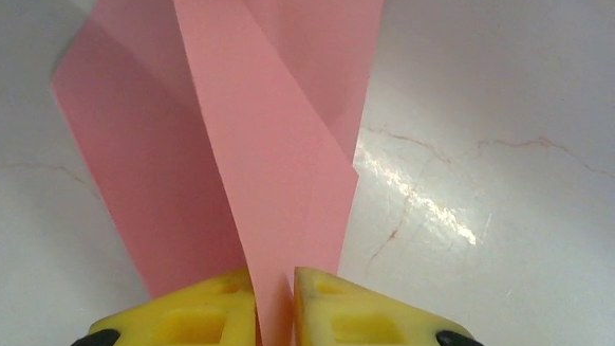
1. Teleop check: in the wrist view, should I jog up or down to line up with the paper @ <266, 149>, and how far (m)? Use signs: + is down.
-0.009
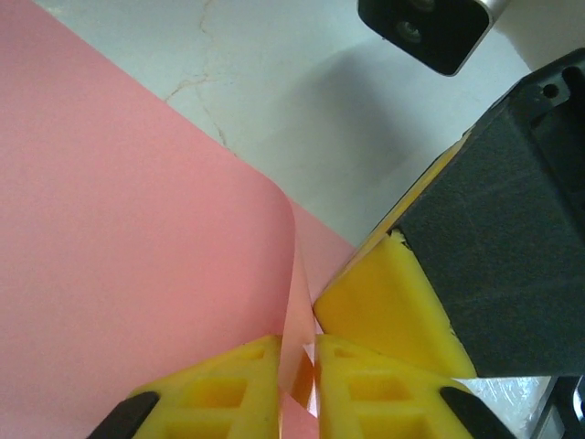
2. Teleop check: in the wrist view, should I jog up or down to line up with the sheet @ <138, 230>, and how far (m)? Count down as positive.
-0.025
